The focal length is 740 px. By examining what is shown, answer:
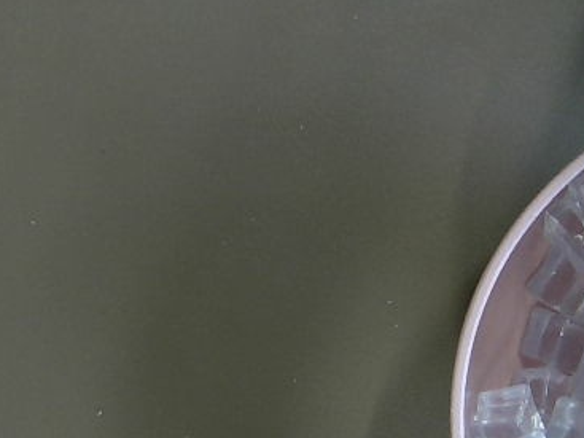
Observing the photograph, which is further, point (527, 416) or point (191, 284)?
point (191, 284)

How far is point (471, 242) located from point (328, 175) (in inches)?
2.68

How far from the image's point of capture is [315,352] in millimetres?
321

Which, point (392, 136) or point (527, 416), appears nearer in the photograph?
point (527, 416)

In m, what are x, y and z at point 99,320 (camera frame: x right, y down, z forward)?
(-0.086, 0.046, 0.326)

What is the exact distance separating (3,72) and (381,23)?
0.552 feet

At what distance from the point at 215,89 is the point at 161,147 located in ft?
0.114

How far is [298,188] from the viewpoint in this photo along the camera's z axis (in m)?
0.323

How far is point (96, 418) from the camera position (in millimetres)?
325

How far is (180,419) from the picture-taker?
0.323 metres

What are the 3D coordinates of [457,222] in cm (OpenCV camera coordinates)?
(7.1, 0.2, 31.9)

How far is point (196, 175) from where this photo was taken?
32.5cm

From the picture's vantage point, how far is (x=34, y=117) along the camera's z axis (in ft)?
1.079

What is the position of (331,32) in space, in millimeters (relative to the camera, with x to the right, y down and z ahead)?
(17, -80, 323)

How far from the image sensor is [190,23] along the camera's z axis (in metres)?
0.326

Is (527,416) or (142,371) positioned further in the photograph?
(142,371)

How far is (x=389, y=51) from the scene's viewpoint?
12.69 inches

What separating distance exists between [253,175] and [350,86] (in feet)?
0.187

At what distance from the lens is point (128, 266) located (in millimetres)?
326
